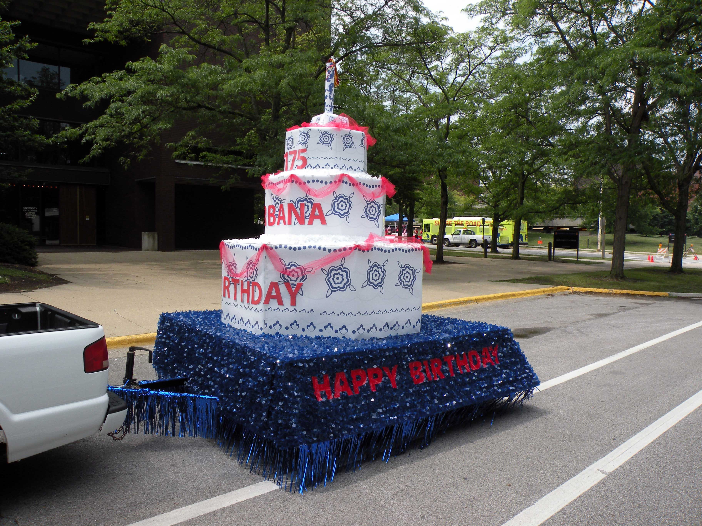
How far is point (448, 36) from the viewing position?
21359 millimetres

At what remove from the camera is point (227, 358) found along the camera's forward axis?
410cm

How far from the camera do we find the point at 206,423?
414 centimetres

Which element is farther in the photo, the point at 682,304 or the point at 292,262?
the point at 682,304

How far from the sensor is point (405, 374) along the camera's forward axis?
13.8ft

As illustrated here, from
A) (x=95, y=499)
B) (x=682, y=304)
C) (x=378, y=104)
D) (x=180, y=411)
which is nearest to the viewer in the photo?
(x=95, y=499)

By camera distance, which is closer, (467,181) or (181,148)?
(181,148)

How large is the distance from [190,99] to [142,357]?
9.11m

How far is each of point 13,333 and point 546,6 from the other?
58.8 feet

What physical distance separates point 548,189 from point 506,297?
47.6 ft

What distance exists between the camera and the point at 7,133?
1342 centimetres

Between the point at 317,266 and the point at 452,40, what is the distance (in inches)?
765

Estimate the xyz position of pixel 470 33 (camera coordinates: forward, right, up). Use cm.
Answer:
(2105, 489, 942)

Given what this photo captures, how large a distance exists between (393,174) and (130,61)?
9103 mm

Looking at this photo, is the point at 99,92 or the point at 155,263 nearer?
the point at 99,92

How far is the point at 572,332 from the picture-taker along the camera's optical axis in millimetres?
9328

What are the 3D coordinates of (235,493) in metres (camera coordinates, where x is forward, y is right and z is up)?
(3.38, -0.76, -1.52)

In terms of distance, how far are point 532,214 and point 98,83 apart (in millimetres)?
19382

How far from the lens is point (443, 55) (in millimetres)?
21391

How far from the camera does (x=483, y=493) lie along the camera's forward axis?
3455mm

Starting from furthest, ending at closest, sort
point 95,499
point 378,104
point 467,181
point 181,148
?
1. point 467,181
2. point 181,148
3. point 378,104
4. point 95,499

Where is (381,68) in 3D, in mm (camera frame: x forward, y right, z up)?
(18672, 1116, 7092)

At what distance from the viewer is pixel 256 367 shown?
3746 mm
